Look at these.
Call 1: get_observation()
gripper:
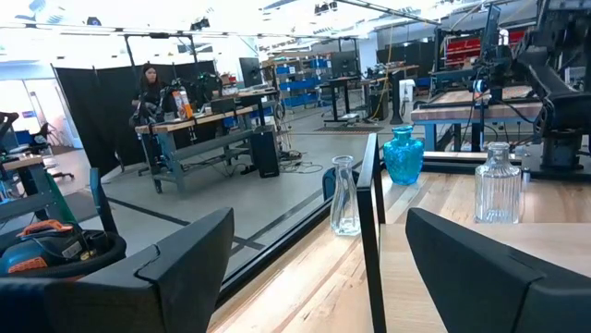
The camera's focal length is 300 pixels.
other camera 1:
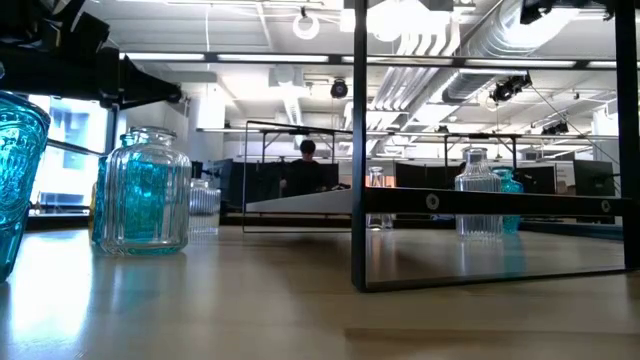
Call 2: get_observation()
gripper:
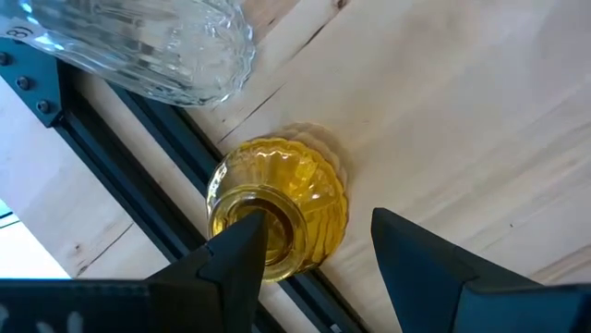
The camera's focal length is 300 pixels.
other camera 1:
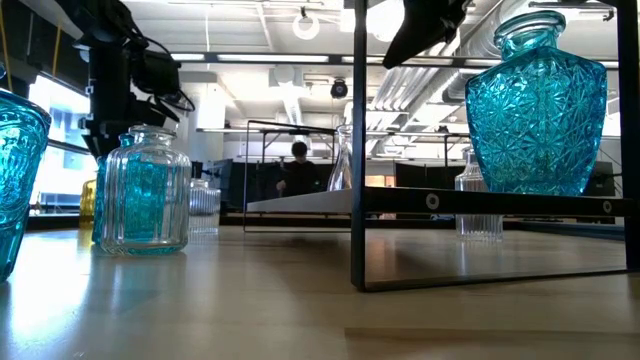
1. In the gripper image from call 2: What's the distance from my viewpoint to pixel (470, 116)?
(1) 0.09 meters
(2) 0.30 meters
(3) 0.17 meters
(3) 0.17 meters
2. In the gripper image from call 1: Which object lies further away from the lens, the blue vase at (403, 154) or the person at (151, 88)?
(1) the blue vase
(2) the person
(2) the person
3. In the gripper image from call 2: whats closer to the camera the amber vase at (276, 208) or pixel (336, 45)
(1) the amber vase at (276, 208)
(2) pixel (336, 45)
(1) the amber vase at (276, 208)
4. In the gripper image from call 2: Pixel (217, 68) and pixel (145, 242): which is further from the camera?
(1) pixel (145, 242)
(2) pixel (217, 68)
(1) pixel (145, 242)
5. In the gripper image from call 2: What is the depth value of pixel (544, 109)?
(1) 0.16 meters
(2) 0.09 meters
(1) 0.16 meters
